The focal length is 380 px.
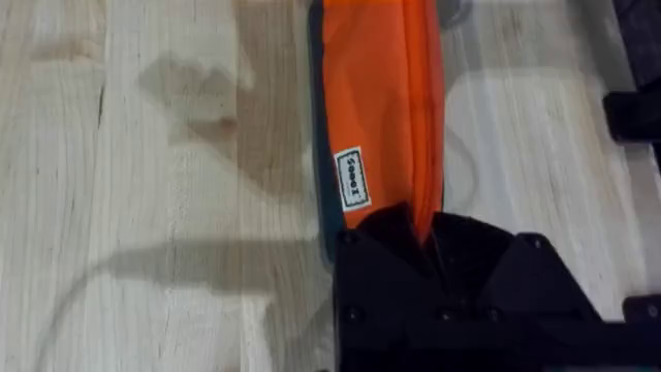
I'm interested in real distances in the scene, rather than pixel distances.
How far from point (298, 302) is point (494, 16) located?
300 millimetres

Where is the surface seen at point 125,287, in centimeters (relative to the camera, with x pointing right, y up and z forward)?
(-12.5, -6.1, 23.3)

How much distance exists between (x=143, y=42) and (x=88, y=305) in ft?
0.60

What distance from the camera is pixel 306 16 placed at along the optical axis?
0.996 feet

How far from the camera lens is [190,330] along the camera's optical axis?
23.4 centimetres

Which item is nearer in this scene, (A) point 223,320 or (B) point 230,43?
(A) point 223,320

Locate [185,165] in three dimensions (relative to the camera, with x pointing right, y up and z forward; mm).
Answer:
(-97, 16, 258)

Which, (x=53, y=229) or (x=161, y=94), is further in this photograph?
(x=161, y=94)

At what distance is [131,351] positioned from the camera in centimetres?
22.5

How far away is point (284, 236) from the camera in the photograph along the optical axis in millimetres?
258

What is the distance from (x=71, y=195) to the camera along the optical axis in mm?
241

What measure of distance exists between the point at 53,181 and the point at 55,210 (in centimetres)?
1.9

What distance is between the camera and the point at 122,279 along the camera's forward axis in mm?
234

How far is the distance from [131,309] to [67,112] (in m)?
0.14

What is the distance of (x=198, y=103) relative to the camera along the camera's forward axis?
0.885 feet

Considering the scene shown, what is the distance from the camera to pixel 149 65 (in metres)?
0.27

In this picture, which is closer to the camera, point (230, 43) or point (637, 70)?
point (230, 43)
